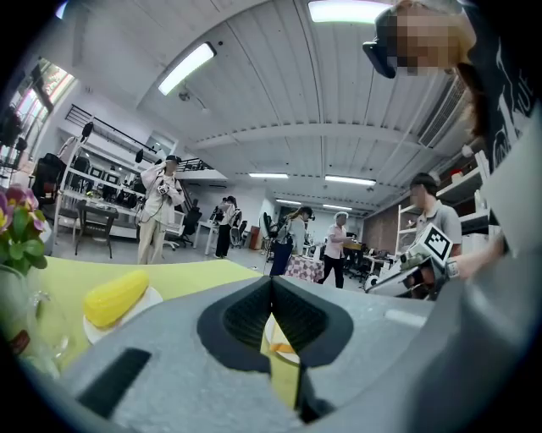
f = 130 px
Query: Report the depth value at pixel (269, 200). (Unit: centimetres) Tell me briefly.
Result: That's 512 cm.
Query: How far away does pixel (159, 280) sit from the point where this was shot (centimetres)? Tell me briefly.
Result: About 24 cm from the camera.
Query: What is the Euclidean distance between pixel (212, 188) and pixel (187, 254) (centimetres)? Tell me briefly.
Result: About 345 cm, straight-line.
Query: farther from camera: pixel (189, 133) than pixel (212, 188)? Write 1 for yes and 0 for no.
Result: 0
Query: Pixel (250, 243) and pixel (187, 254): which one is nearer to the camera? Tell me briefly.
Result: Looks like pixel (187, 254).
